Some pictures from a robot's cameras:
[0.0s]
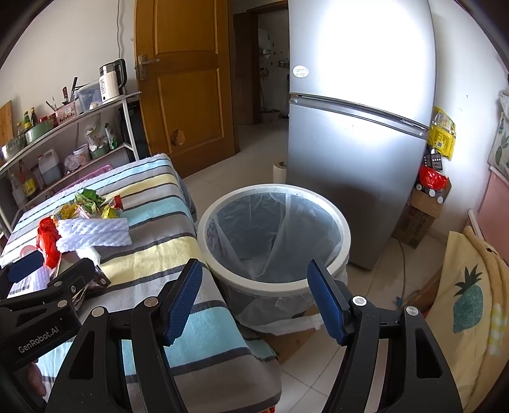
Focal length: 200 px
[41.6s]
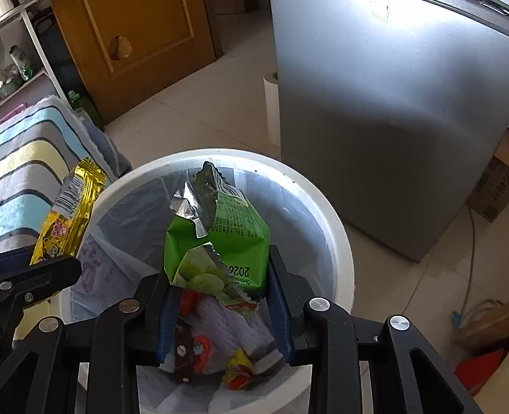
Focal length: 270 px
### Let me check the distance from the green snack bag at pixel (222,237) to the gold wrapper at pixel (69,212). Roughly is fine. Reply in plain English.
The green snack bag at pixel (222,237) and the gold wrapper at pixel (69,212) are 97 mm apart.

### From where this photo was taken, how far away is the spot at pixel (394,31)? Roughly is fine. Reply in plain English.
Along the camera's viewing axis, the spot at pixel (394,31) is 304 mm out.

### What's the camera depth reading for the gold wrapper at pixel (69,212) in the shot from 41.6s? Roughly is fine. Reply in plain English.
From the look of it, the gold wrapper at pixel (69,212) in the shot from 41.6s is 128 mm from the camera.

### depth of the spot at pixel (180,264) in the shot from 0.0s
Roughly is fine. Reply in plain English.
The distance between the lens and the spot at pixel (180,264) in the shot from 0.0s is 195 mm.

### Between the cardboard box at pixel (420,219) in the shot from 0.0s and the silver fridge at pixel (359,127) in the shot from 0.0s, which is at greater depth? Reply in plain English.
Out of the cardboard box at pixel (420,219) in the shot from 0.0s and the silver fridge at pixel (359,127) in the shot from 0.0s, the one further from the camera is the cardboard box.

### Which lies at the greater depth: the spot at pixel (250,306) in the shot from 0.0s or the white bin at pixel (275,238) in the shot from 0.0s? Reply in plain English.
Depth comparison of the spot at pixel (250,306) in the shot from 0.0s and the white bin at pixel (275,238) in the shot from 0.0s: the farther is the white bin at pixel (275,238) in the shot from 0.0s.

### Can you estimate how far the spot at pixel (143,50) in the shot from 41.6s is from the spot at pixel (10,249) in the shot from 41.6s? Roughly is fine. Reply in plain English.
The straight-line distance between the spot at pixel (10,249) in the shot from 41.6s and the spot at pixel (143,50) in the shot from 41.6s is 1276 mm.

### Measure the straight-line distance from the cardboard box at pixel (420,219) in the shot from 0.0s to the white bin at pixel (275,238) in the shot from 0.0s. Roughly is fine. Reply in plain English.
The direct distance between the cardboard box at pixel (420,219) in the shot from 0.0s and the white bin at pixel (275,238) in the shot from 0.0s works out to 806 mm.

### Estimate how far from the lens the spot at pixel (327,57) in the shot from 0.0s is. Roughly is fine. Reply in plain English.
From the look of it, the spot at pixel (327,57) in the shot from 0.0s is 416 mm from the camera.

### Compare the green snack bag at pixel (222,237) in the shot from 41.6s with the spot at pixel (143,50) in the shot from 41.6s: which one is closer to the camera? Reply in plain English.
Out of the green snack bag at pixel (222,237) in the shot from 41.6s and the spot at pixel (143,50) in the shot from 41.6s, closest to the camera is the green snack bag at pixel (222,237) in the shot from 41.6s.

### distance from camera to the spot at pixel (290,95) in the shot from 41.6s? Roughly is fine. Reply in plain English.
From where the picture was taken, the spot at pixel (290,95) in the shot from 41.6s is about 567 mm away.

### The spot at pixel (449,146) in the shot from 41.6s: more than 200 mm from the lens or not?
yes

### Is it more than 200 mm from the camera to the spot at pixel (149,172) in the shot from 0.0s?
yes

